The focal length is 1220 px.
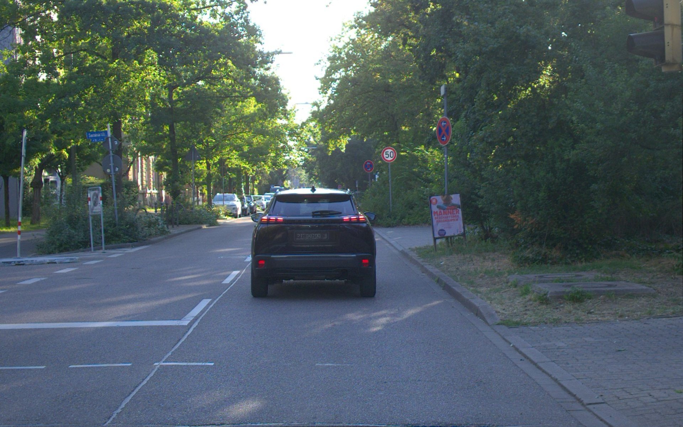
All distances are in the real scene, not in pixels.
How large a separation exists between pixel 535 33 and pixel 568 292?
20.1 feet

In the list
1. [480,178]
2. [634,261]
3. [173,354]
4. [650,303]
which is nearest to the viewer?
[173,354]

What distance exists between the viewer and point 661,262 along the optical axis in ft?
62.8

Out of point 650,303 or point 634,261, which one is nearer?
point 650,303

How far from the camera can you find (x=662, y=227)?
24145 millimetres

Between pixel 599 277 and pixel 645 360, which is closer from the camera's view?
pixel 645 360

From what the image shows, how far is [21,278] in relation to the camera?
74.9 ft

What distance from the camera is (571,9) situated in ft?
69.3

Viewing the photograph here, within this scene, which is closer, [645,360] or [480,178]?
[645,360]

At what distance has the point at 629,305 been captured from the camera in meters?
14.6

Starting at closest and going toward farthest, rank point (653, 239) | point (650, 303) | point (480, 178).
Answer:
point (650, 303) → point (653, 239) → point (480, 178)

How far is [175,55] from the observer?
119ft

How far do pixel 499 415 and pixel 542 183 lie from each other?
38.0ft

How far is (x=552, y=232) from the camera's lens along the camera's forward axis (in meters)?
20.0

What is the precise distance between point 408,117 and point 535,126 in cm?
3683

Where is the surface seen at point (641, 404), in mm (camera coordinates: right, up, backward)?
(2144, -1378, -8643)

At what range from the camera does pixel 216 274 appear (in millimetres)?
22771

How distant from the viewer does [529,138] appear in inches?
803

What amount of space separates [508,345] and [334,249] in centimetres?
441

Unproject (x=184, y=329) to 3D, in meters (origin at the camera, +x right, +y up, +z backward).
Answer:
(-1.72, -1.33, -13.56)

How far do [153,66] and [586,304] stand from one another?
24037 mm

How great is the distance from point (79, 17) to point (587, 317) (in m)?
25.2

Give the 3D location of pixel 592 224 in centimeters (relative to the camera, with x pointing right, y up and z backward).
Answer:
(412, -25, -1980)
